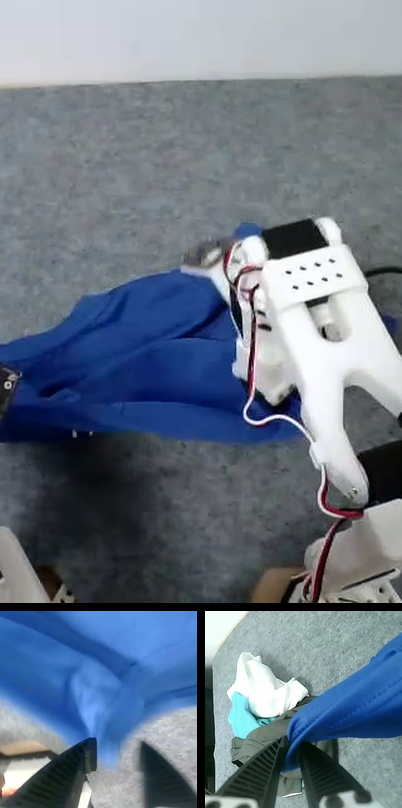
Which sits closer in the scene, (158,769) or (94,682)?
(158,769)

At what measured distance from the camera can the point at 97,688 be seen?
6.25 inches

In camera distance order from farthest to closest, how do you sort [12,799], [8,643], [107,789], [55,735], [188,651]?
[107,789] > [55,735] > [8,643] > [188,651] > [12,799]

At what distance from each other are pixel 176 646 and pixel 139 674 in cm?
3.1

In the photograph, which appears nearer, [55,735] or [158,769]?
[158,769]

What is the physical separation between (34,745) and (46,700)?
82mm

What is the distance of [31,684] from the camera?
0.570 feet

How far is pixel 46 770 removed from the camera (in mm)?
102

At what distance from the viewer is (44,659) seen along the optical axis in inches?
6.48

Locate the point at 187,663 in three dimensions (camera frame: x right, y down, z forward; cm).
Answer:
(6.0, -3.1, 14.6)

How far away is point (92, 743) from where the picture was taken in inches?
5.03

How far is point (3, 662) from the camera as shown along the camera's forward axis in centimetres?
16.9

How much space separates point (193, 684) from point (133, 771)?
11.8 cm

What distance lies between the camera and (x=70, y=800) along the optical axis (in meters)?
0.089

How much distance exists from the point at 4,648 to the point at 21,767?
0.136 metres

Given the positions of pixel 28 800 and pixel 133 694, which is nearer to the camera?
pixel 28 800

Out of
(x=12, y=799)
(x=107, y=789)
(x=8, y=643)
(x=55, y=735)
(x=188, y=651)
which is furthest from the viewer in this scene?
(x=107, y=789)

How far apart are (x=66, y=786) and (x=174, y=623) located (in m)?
0.111

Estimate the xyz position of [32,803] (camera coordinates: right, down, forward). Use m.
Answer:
(-0.024, 0.034, 0.083)

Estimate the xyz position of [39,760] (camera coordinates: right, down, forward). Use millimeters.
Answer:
(-64, 55, 244)

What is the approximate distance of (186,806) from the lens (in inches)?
3.08

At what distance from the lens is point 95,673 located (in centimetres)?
15.6

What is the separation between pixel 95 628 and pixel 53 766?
9.1cm
